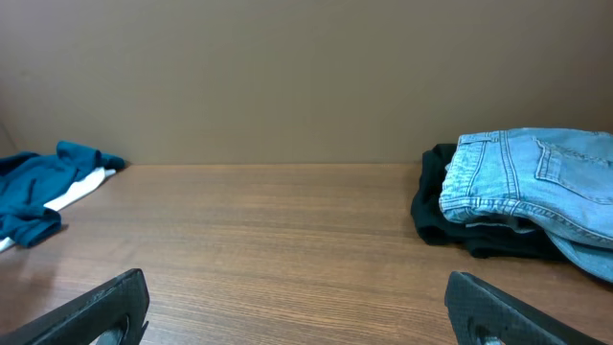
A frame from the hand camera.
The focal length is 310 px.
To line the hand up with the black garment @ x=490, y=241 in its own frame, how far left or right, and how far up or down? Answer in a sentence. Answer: To line the gripper up with the black garment @ x=490, y=241 in its own frame, it should move 8.4 inches right and 5.8 inches down.
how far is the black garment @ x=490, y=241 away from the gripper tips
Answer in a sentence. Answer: The black garment @ x=490, y=241 is located 13.3 inches from the end effector's fingertips.
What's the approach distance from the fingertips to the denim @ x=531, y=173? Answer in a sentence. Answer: The approach-axis offset between the TCP and the denim @ x=531, y=173 is 10.0 inches.
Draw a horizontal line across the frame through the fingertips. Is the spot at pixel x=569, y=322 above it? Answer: No.
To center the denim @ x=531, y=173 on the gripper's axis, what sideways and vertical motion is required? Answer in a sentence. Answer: Aligning the claw with the denim @ x=531, y=173 in the gripper's own frame takes 10.3 inches right and 3.1 inches down.
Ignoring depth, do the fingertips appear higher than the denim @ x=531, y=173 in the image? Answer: No.
